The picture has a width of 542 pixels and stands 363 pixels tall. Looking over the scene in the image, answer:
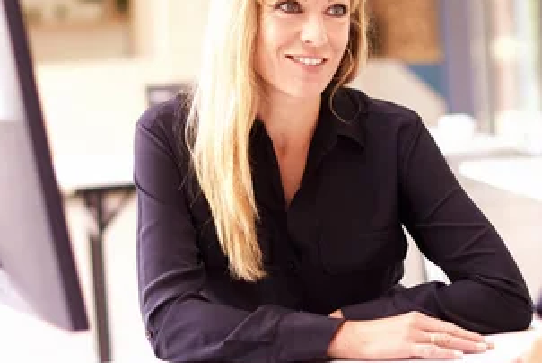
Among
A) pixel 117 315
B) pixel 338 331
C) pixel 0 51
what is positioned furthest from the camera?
pixel 117 315

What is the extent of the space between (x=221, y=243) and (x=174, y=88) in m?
2.99

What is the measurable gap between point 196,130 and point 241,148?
0.09m

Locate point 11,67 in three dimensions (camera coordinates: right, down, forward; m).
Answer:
(-0.24, -0.11, 1.26)

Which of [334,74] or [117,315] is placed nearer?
[334,74]

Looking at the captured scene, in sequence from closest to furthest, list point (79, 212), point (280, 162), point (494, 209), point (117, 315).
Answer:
point (280, 162)
point (494, 209)
point (117, 315)
point (79, 212)

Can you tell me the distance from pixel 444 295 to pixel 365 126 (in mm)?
375

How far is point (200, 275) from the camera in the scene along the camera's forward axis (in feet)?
6.74

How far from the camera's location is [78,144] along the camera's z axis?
9621mm

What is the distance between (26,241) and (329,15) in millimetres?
1045

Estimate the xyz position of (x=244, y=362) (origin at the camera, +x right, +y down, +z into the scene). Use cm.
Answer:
(-4, 26, 190)

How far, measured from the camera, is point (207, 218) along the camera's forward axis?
2.12 metres

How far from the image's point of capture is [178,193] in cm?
210

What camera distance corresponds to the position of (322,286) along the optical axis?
219 cm

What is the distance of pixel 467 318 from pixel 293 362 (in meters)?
0.31

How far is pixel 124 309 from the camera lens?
5.65m

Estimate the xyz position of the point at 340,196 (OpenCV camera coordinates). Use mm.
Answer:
(116, 26, 2203)

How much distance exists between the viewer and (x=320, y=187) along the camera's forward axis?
2.20 m

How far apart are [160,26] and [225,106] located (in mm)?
7736

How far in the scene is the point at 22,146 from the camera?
127 cm

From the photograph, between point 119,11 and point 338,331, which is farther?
point 119,11

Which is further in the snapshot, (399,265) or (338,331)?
(399,265)

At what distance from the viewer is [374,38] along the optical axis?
8.44ft
